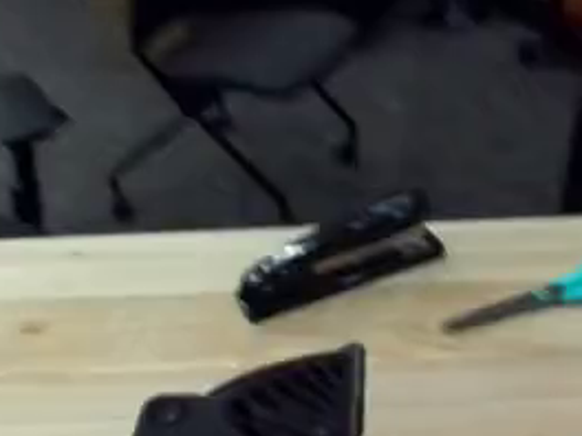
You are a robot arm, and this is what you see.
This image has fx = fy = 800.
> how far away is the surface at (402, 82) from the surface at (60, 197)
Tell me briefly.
roughly 3.8 ft
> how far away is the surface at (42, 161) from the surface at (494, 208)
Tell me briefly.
roughly 4.2 ft
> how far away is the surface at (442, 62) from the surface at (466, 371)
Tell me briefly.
roughly 7.7 ft
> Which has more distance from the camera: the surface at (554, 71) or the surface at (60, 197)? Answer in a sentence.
The surface at (554, 71) sits farther back.
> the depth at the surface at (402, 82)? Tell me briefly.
8.8 ft or so.
